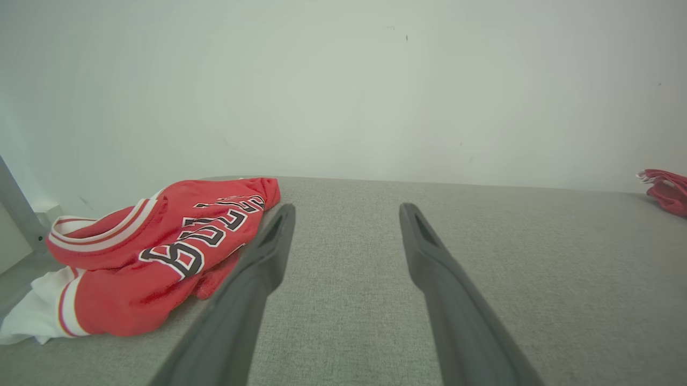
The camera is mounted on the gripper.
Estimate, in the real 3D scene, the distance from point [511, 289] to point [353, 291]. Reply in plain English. Roughly 15.1 cm.
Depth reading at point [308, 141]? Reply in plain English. 59.7 cm or so.
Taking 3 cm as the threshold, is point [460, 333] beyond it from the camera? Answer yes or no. yes
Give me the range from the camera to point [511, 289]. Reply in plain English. I'd say 24.3 cm.
